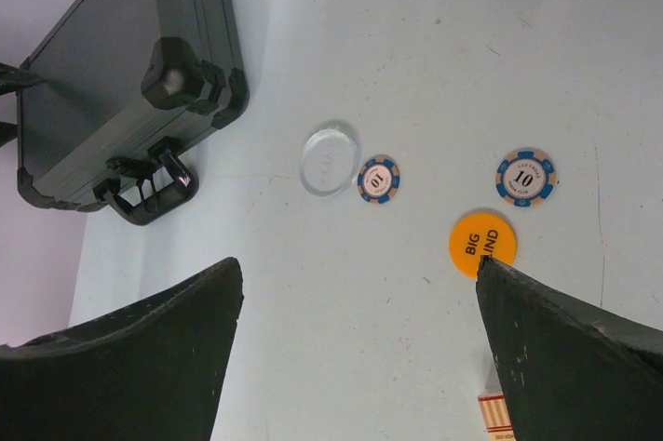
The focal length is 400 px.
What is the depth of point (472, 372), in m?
0.291
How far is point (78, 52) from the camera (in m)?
0.457
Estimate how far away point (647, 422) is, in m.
0.063
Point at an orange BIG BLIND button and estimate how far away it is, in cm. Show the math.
Pixel: (482, 241)
Edge pixels: (450, 254), (513, 230)
Size in the image = sqrt((513 - 450)^2 + (254 - 230)^2) = 67 px
True size ≈ 4.9 cm
Distance from the camera = focal length * true size / size in the image = 400 * 4.9 / 67 = 29.3 cm
